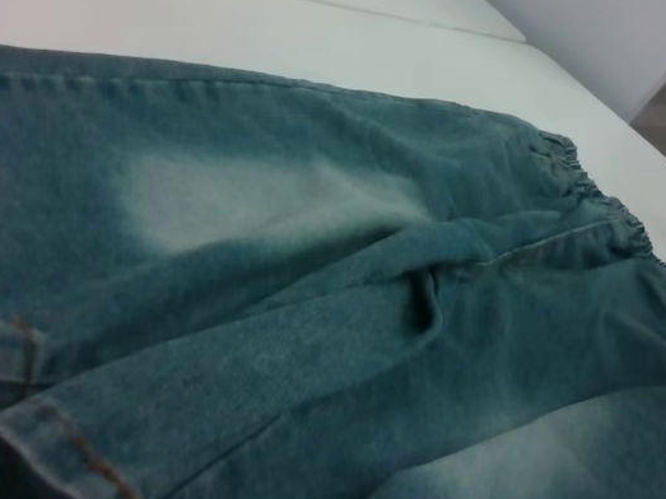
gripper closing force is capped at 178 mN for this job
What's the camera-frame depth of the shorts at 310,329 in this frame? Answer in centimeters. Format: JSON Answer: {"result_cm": 28.8}
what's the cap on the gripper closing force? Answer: 178 mN
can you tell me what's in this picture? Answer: a piece of blue-green denim clothing with faded patches and a gathered elastic waist is lying on a white surface.
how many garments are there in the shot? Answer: just one
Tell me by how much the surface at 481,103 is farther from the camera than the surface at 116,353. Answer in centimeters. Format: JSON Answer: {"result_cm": 41.6}
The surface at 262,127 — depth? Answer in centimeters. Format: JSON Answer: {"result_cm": 42.4}
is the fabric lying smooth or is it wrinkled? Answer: wrinkled
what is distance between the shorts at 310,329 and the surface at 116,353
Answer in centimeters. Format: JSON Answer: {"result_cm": 7.2}
